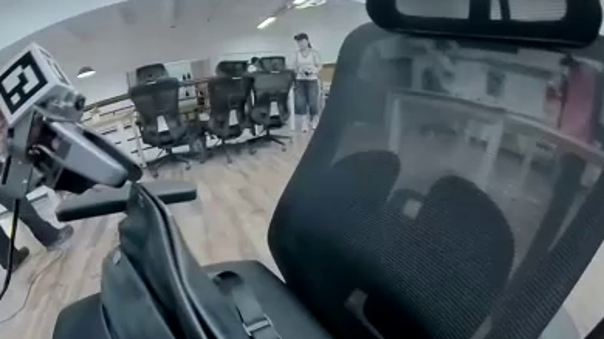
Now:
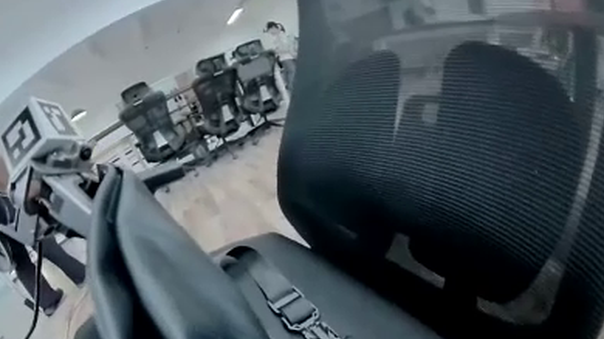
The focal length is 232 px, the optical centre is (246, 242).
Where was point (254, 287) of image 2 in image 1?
[234, 309]
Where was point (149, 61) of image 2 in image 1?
[171, 39]
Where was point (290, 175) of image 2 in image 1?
[284, 225]
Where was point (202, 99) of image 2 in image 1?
[213, 98]
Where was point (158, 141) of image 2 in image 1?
[160, 126]
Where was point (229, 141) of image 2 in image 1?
[228, 144]
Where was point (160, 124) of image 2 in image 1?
[166, 110]
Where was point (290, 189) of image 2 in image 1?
[281, 235]
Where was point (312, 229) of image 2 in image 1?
[289, 269]
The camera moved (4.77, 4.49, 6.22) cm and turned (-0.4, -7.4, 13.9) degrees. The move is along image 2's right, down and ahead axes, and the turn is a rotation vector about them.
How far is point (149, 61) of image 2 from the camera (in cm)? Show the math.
In image 1: (171, 39)
Lens distortion: too large to triangulate
Depth by eye ≈ 494.4 cm
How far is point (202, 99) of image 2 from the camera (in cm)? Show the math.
In image 1: (213, 98)
Lens distortion: too large to triangulate
Depth by eye ≈ 207.6 cm
